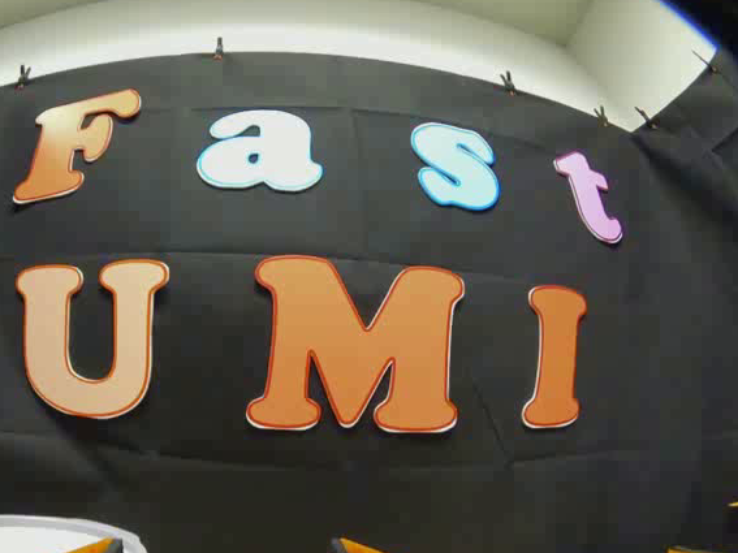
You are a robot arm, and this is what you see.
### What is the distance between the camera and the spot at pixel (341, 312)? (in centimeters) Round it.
70 centimeters.

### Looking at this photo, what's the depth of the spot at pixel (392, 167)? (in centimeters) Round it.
Looks like 84 centimeters.

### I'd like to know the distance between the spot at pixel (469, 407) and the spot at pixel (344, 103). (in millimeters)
Around 751 millimeters, point to point.

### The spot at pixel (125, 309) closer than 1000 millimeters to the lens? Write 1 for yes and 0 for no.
1

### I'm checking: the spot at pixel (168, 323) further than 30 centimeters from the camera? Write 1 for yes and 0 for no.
1

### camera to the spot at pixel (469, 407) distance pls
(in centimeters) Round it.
Roughly 72 centimeters from the viewpoint.

